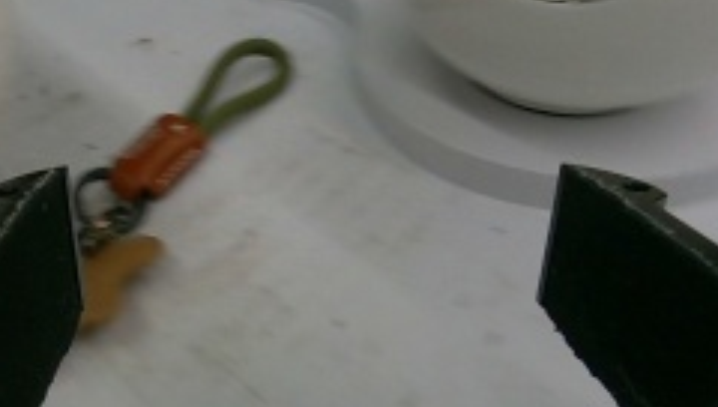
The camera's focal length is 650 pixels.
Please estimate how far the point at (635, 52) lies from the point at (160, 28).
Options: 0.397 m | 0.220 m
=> 0.220 m
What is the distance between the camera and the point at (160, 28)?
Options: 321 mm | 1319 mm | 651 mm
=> 321 mm
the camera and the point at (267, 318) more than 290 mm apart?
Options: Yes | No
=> No
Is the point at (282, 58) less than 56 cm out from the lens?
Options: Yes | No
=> Yes
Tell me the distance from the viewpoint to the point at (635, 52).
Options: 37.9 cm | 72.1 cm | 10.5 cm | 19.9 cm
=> 19.9 cm
